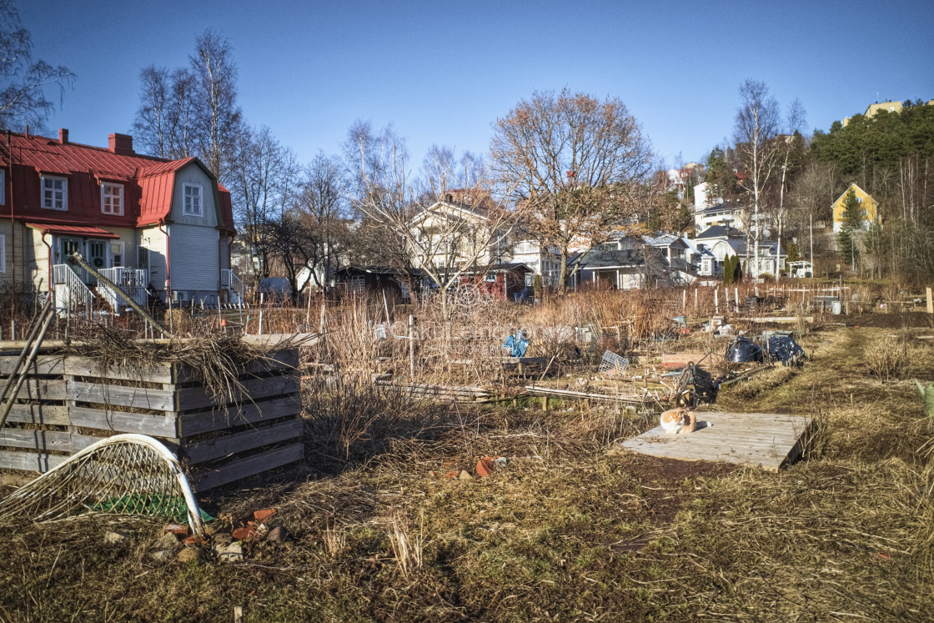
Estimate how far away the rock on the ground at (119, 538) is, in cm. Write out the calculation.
Edge pixels: (104, 537), (131, 537)
True span ≈ 15.9 cm
Apparent span = 131 - 104 = 27 px
Focal length ≈ 620 px
Depth = focal length * true span / apparent span = 620 * 15.9 / 27 = 365.1 cm
